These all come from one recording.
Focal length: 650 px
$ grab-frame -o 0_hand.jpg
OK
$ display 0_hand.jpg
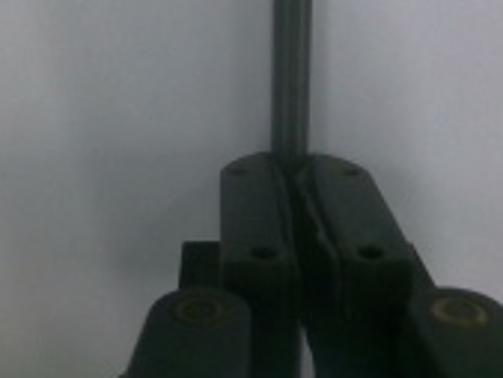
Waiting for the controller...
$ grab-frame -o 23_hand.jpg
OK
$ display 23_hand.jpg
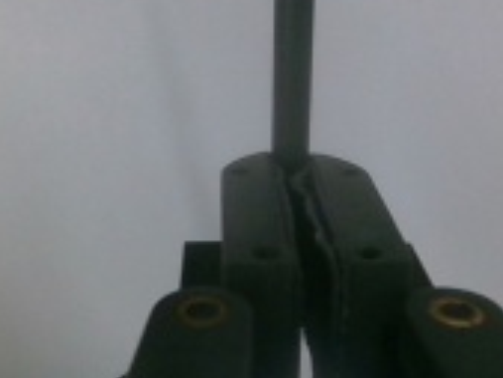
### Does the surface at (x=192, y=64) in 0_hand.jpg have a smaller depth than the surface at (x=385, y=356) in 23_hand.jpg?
Nope.

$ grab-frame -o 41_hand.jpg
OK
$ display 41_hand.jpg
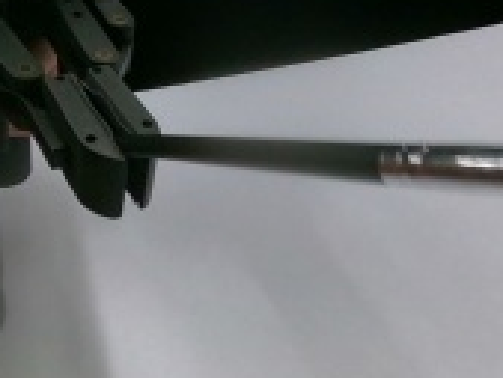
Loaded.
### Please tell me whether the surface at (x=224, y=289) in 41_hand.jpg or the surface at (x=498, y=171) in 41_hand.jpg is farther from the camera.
The surface at (x=224, y=289) in 41_hand.jpg.

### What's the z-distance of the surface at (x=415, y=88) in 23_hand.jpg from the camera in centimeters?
21.4 centimeters.

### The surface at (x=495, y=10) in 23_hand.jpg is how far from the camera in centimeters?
22.2 centimeters.

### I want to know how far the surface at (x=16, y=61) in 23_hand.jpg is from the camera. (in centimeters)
22.3 centimeters.

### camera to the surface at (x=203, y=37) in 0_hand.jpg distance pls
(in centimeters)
10.2 centimeters.

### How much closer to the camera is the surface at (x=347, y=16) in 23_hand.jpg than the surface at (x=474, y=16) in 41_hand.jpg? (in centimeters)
70.4 centimeters.

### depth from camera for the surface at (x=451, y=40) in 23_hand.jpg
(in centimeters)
21.9 centimeters.

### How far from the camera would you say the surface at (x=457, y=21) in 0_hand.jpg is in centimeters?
10.2 centimeters.

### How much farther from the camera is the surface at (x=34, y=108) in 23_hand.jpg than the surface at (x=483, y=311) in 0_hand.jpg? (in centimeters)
14.8 centimeters.

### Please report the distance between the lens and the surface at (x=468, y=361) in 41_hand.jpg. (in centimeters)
25.2 centimeters.

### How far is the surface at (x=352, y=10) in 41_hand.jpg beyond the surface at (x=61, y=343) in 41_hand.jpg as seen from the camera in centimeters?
58.6 centimeters.

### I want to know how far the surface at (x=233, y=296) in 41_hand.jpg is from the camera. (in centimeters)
29.6 centimeters.

